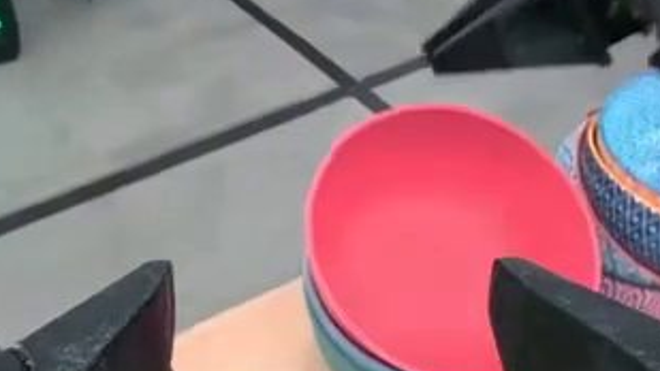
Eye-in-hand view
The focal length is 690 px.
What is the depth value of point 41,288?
Its depth is about 170 cm.
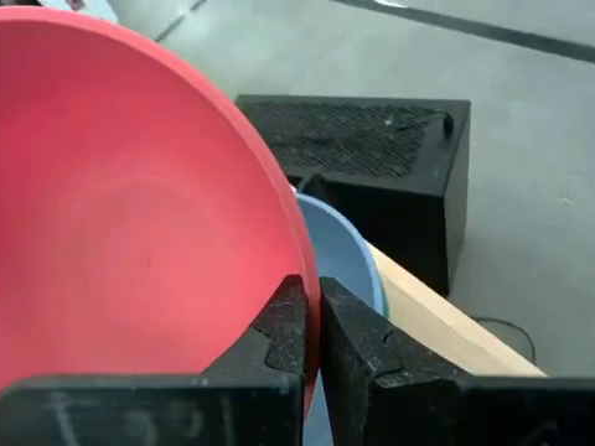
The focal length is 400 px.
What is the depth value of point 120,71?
Its depth is about 11 cm.
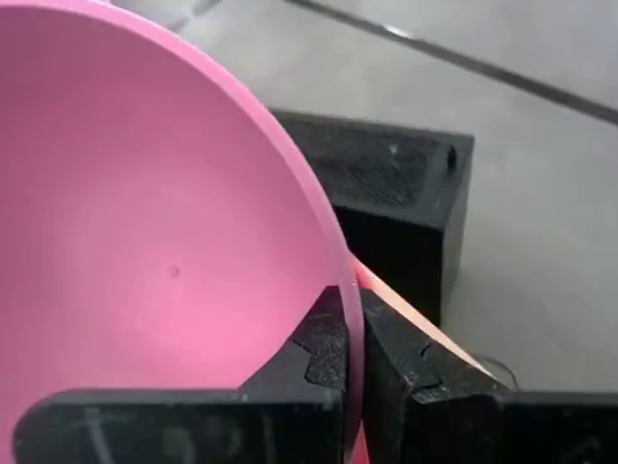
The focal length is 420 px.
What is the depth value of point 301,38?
Its depth is about 222 cm.
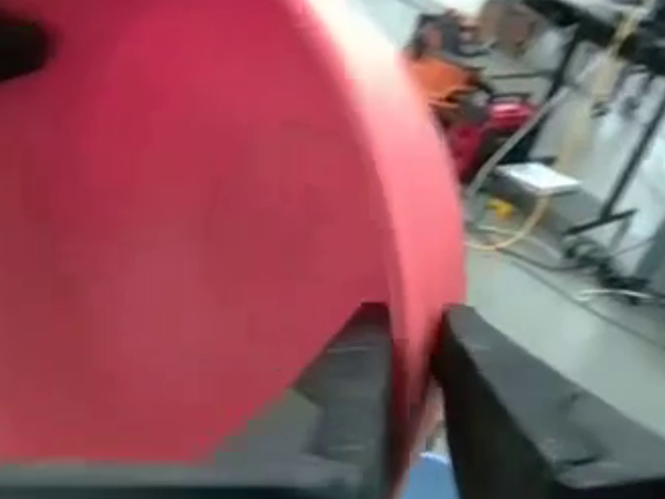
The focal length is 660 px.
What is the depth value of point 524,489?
Its depth is about 7 cm.
